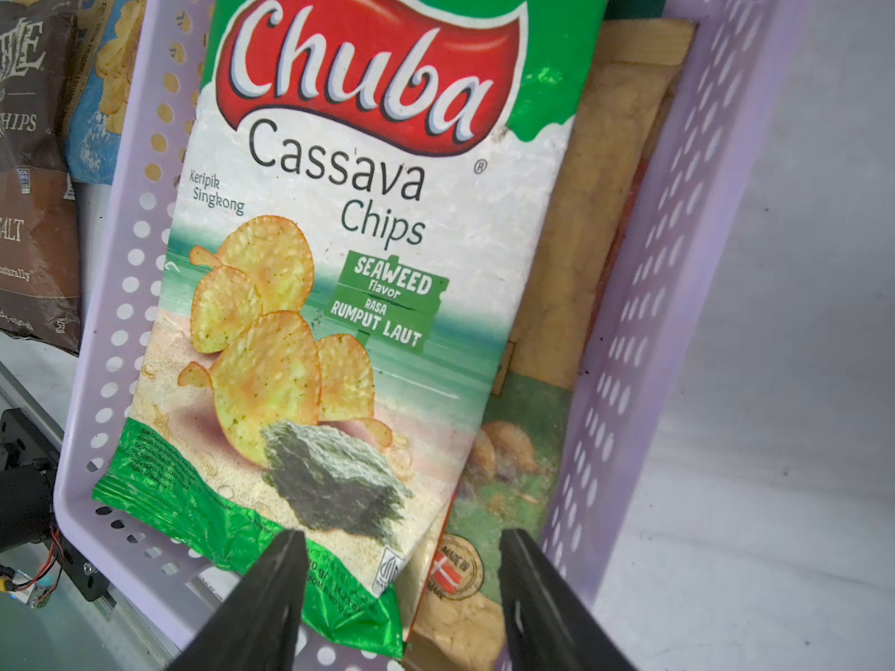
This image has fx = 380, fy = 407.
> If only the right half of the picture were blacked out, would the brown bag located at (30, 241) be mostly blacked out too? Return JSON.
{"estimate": "no"}
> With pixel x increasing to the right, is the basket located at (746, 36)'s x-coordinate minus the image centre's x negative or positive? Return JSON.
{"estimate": "positive"}
